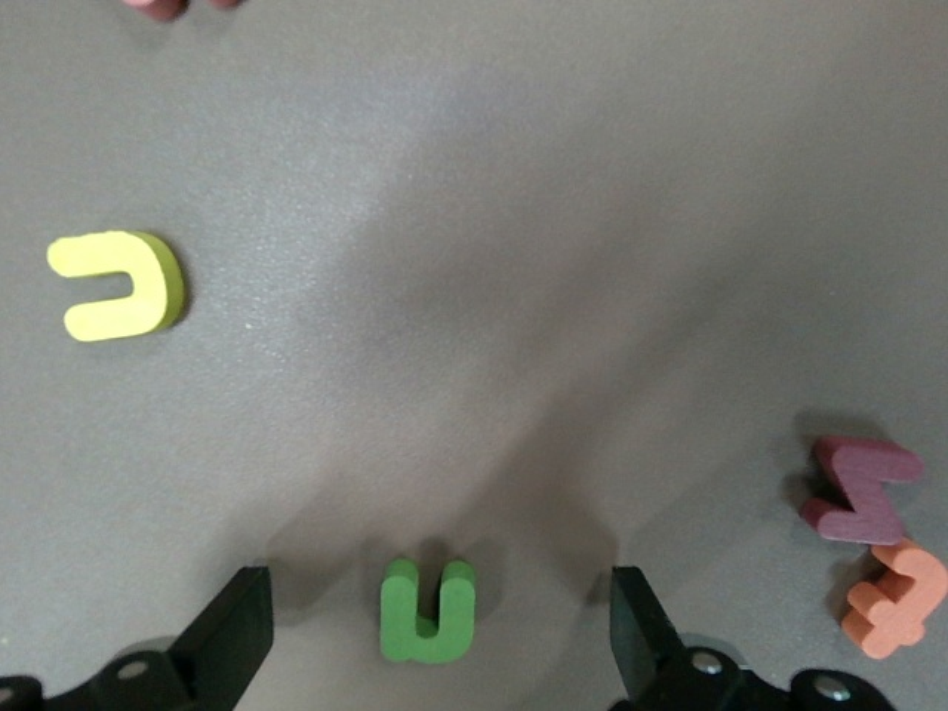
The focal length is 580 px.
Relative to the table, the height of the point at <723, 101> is 0.000 meters.
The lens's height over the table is 0.135 meters.
